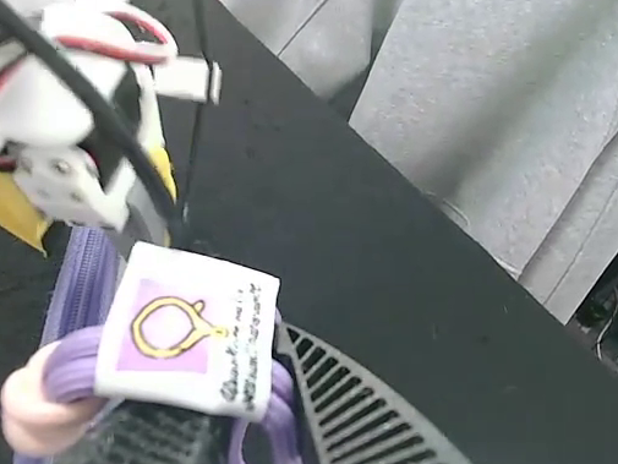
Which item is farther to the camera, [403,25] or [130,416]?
[403,25]

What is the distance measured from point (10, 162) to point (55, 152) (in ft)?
0.05

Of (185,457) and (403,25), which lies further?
(403,25)

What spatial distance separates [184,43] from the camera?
1.800 feet

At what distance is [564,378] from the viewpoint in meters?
0.42

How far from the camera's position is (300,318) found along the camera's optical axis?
1.214 feet

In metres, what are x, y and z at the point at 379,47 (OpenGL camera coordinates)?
(0.096, 0.249, -0.755)

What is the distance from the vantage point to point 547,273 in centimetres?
75.2

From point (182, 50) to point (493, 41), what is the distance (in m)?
0.34

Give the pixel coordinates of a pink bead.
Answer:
(26, 411)

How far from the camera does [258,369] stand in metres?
0.10

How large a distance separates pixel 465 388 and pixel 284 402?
30.7cm

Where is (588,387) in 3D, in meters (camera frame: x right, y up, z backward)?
(0.213, -0.119, -0.425)

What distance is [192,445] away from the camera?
0.09 metres

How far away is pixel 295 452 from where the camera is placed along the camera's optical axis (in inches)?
4.27

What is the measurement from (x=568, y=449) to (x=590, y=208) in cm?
38.8

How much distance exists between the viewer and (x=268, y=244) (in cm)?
40.7

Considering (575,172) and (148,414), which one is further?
(575,172)
